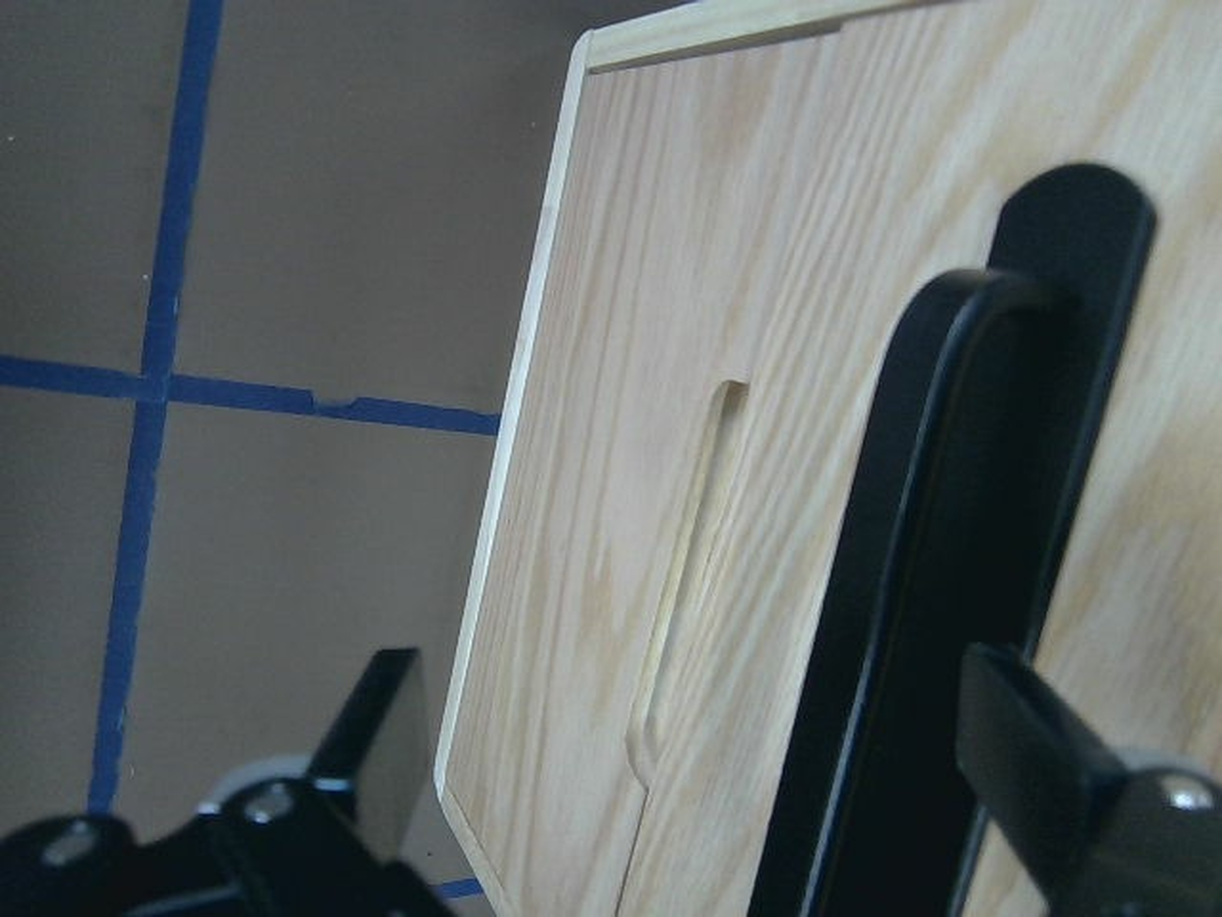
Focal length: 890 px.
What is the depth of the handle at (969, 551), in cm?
15.5
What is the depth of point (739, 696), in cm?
22.1
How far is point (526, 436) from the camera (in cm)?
35.1
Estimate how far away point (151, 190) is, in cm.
29.3
